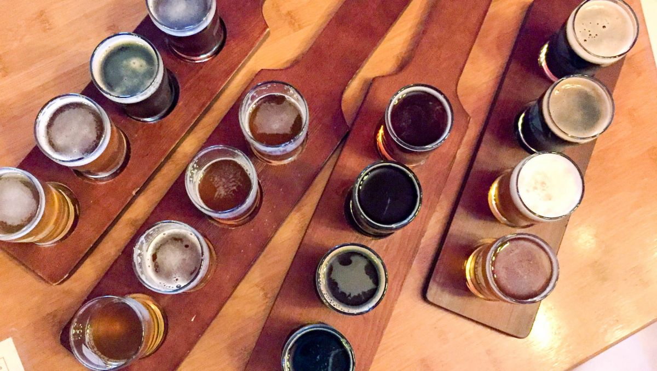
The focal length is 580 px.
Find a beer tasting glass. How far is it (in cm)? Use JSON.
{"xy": [566, 115], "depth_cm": 51.4}
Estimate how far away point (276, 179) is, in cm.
49.7
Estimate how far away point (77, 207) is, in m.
0.485
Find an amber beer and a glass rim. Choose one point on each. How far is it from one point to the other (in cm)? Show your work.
Amber beer: at (512, 269), depth ~ 48.7 cm
Glass rim: at (83, 158), depth ~ 45.3 cm
Gap in the image plane ~ 36.0 cm
Depth gap = 48.7 - 45.3 = 3.4 cm
Total distance = sqrt(gap in the image plane**2 + depth gap**2) = sqrt(36.0**2 + 3.4**2) = 36.2 cm
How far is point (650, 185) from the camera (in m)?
0.524
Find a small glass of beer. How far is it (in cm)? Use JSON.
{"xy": [536, 190], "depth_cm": 49.9}
